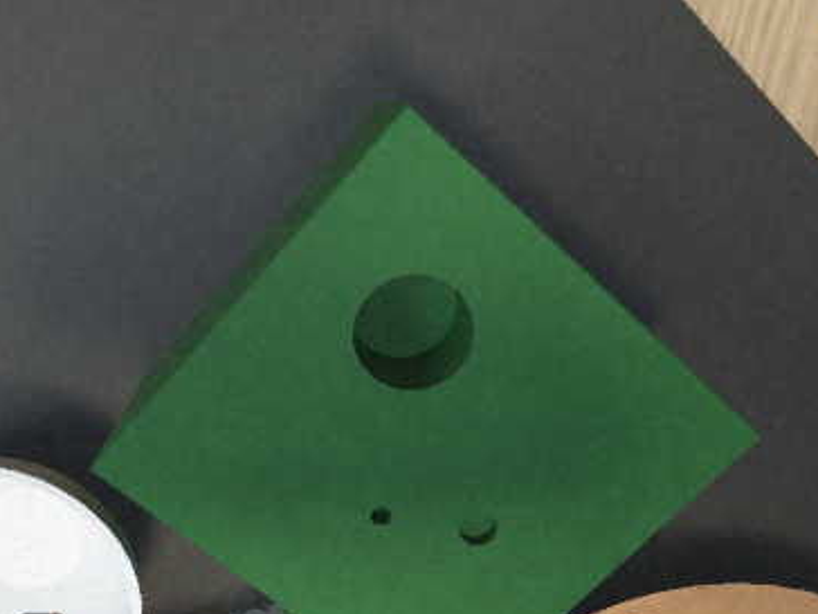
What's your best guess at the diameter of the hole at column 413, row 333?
About 25 mm.
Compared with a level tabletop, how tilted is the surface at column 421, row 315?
About 0°.
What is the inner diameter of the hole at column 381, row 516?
About 5 mm.
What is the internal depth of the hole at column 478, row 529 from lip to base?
About 4 mm.
